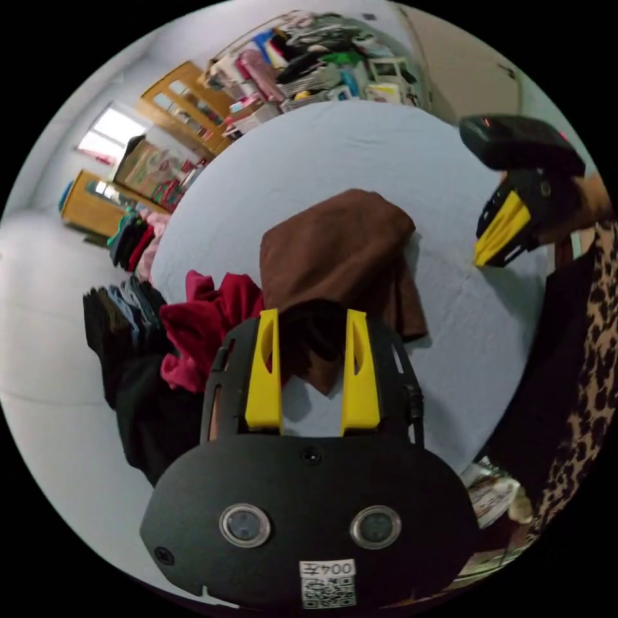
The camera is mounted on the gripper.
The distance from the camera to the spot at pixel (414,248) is 7.9 inches.
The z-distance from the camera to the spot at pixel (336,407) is 7.9 inches.
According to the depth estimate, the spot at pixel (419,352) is 6.9 inches from the camera.
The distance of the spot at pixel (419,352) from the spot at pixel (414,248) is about 5.0 inches.
